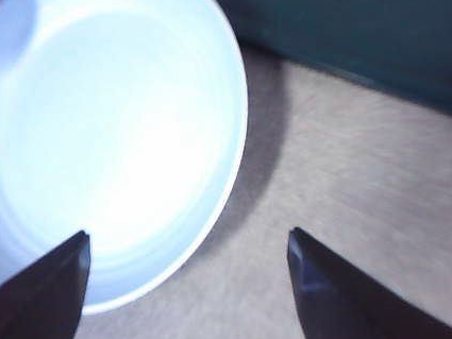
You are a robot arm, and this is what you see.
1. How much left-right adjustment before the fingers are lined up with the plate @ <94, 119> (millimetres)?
57 millimetres to the left
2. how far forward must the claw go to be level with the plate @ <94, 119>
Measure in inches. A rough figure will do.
6 inches
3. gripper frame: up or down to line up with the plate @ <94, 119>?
down
